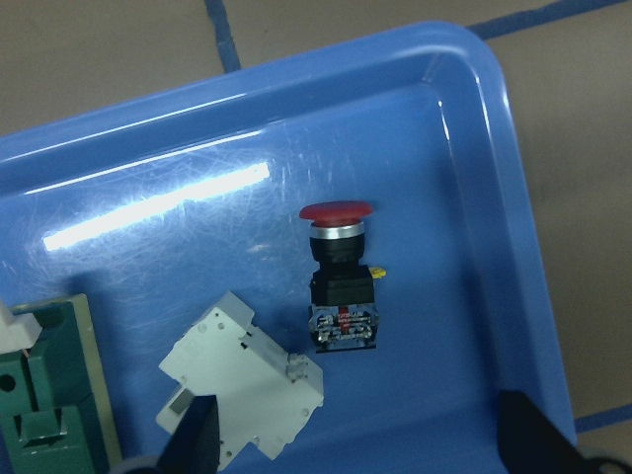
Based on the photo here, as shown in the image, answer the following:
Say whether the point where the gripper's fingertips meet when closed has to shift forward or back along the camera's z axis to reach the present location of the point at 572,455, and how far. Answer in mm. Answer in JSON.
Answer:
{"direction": "back", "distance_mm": 50}

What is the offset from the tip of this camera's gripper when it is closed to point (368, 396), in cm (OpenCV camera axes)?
(1.6, 3.3, 10.1)

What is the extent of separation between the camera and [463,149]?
23.1 centimetres

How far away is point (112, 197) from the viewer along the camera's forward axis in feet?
0.801

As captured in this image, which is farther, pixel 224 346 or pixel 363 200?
pixel 363 200

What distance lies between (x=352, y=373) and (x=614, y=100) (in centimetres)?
20.9

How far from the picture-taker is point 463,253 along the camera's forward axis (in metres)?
0.250

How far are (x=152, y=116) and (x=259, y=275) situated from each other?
3.86 inches

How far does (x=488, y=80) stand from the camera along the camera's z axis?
0.666 ft

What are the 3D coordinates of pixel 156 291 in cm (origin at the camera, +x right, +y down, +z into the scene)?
(-9.0, 3.1, 25.0)

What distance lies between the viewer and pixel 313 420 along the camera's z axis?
0.262 metres

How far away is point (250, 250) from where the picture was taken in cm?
25.0

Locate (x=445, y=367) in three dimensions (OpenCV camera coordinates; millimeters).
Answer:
(72, 75, 260)

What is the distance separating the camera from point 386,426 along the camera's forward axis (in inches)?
10.35

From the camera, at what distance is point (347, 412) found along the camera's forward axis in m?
0.262

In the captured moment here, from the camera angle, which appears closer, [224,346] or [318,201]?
[224,346]

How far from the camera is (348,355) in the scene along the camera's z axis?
10.17 inches

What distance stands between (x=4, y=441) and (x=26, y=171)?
136 millimetres

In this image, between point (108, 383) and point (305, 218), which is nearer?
point (305, 218)

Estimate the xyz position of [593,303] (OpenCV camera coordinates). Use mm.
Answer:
(156, 39, 260)

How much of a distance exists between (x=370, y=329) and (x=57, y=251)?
0.173m

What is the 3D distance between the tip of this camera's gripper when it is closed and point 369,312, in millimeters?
76

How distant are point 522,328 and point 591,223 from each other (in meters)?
0.082

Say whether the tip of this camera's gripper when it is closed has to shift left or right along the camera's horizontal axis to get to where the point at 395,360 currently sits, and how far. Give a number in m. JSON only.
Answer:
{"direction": "right", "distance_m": 0.031}

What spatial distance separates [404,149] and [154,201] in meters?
0.137
